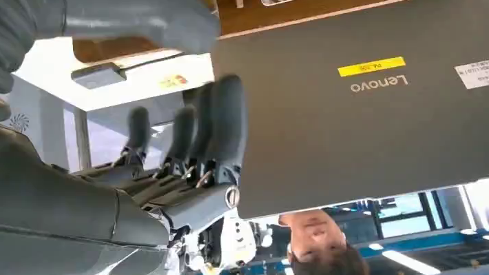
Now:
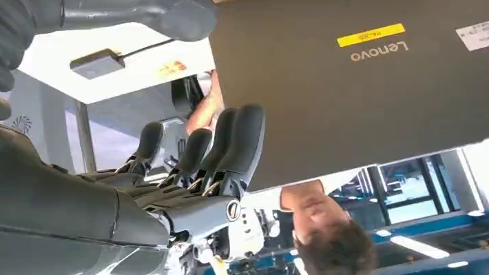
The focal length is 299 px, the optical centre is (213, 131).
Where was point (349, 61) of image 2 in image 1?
[349, 91]
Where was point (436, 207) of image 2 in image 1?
[429, 223]
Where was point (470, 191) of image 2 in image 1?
[464, 210]
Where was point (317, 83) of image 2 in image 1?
[316, 112]
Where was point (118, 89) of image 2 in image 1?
[118, 99]
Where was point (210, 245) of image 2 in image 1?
[201, 252]
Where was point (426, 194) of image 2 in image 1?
[420, 209]
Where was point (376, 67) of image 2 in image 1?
[375, 100]
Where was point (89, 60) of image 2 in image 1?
[91, 72]
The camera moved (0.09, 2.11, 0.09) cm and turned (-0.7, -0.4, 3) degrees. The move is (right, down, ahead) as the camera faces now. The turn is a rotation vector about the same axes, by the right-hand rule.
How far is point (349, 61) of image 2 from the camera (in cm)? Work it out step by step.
Match in image 1: (349, 91)
Lens distortion: small
With the camera's turn undone = (349, 91) rotated by (0.7, 0.4, -3) degrees = (349, 80)
Shift in y = 80 - 61 = 19 px
Pixels from centre = 80 - 131 = -51 px
Depth = (focal length · move down - pixels from centre · move ahead) / shift = (299 · 2.11 - (-51) · 0.09) / 19 = (630.89 - (-4.59)) / 19 = 635.48 / 19 = 33.4 cm
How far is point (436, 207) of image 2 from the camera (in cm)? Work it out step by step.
Match in image 1: (429, 223)
Lens distortion: small
With the camera's turn undone = (429, 223) rotated by (0.7, 0.4, -3) degrees = (436, 208)
Shift in y = 208 - 207 = 1 px, too small to triangulate
Depth ≈ 466.8 cm
